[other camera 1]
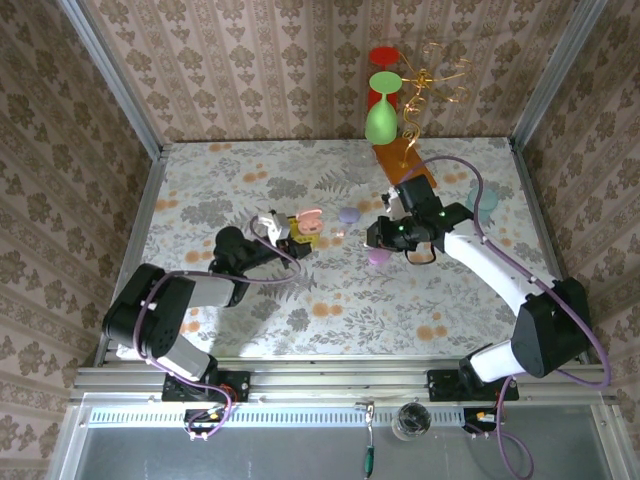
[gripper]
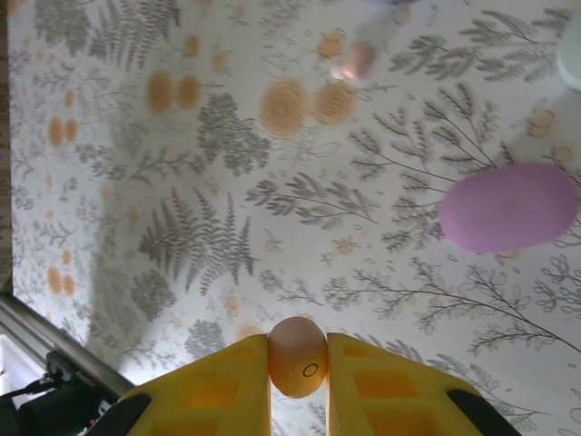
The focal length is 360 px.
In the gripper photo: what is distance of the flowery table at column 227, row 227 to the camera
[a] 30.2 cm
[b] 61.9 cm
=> a
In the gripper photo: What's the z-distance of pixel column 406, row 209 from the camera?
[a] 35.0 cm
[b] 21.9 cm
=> b
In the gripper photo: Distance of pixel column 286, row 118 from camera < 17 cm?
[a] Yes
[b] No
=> b
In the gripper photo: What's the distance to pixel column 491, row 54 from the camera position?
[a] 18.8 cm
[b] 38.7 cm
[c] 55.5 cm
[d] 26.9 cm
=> a
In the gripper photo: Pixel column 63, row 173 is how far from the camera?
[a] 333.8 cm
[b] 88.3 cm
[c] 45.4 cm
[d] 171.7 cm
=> c
